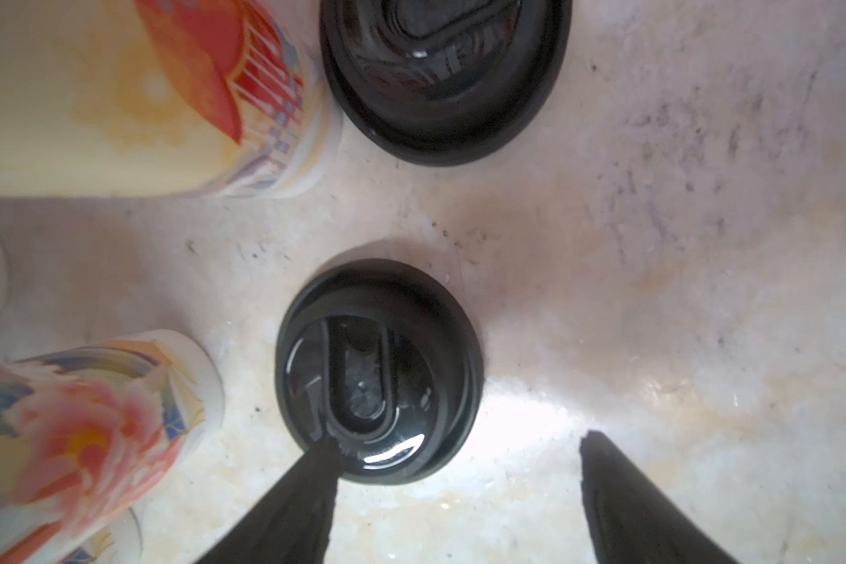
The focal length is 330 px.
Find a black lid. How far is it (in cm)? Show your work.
Position in the image: (380, 361)
Endpoints: (276, 369), (481, 374)
Size in the image = √((481 - 276)² + (374 - 369)²) = 205 px
Real size ≈ 8.0 cm
Depth = focal length · real size / size in the image = 330 · 8.0 / 205 = 12.9 cm
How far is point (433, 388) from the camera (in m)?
0.116
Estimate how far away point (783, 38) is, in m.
0.105
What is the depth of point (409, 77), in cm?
11.4
